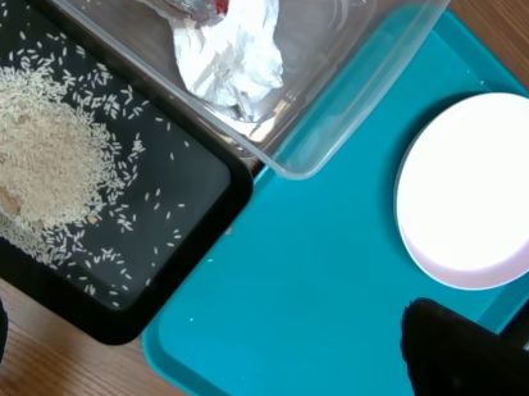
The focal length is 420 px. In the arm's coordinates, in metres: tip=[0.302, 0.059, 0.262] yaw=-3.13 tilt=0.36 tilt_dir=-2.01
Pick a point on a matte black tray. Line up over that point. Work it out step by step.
Matte black tray: pixel (112, 318)
Spot straight below the gripper: (155, 166)
Gap right in the image ≈ -0.041 m
Gap up in the image ≈ -0.136 m
Image right, in the arm's axes = (cos(yaw), sin(yaw)) = (cos(-3.13), sin(-3.13)) = (-1.000, -0.012)
Image up, in the arm's axes = (-sin(yaw), cos(yaw)) = (0.012, -1.000)
Move = gap right · image right + gap up · image up = -0.041 · (-1.000, -0.012) + (-0.136) · (0.012, -1.000) = (0.039, 0.136) m
New position = tip + move = (0.302, 0.059) + (0.039, 0.136) = (0.341, 0.195) m
Distance to move = √(0.039² + 0.136²) = 0.141 m
Lined up before the move (within 0.02 m)? 0.141 ≥ 0.02, so no
